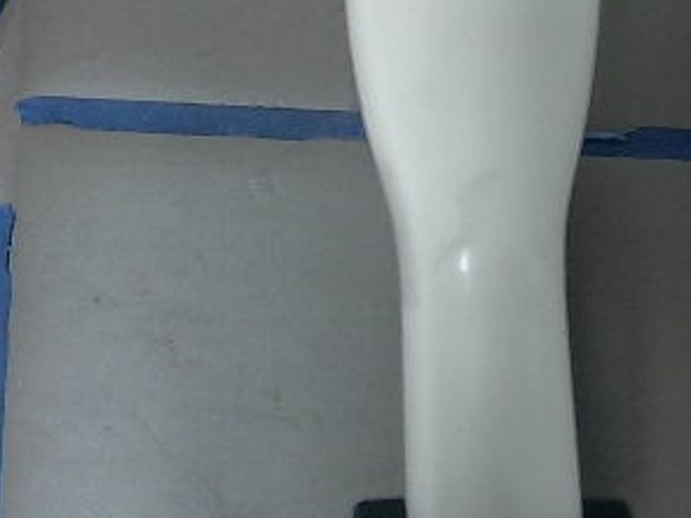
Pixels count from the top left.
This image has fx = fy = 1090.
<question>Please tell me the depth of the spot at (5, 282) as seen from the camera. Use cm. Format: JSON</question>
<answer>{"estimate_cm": 34.9}</answer>
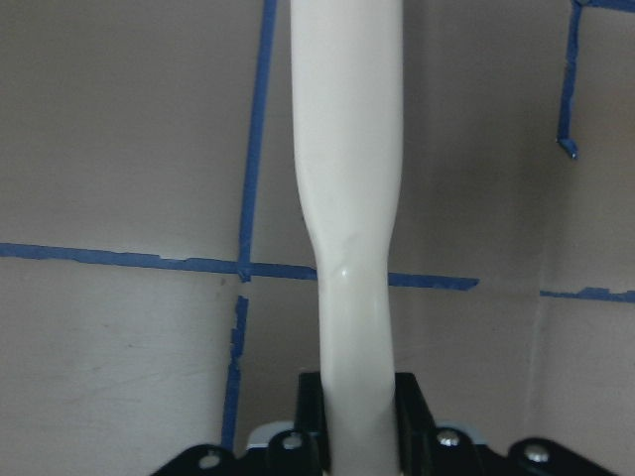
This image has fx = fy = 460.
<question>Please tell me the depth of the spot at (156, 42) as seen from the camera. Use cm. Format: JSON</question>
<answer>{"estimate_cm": 34.5}</answer>
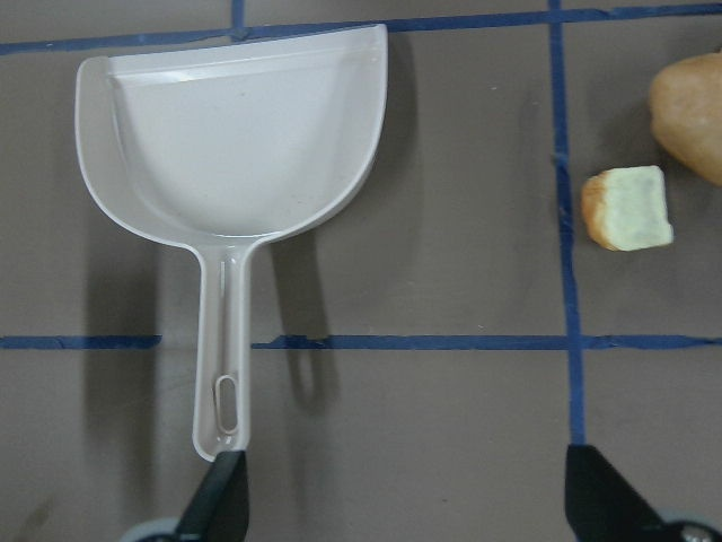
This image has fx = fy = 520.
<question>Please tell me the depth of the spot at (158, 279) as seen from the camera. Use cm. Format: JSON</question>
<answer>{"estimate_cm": 35.9}</answer>
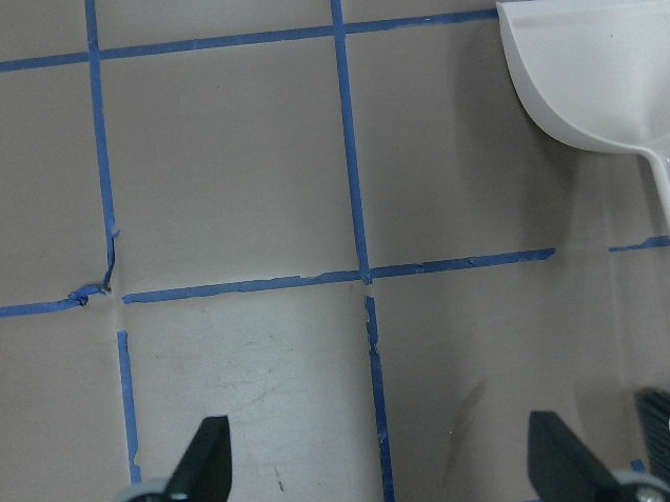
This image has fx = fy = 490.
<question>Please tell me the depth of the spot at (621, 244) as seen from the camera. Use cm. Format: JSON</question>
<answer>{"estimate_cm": 47.1}</answer>
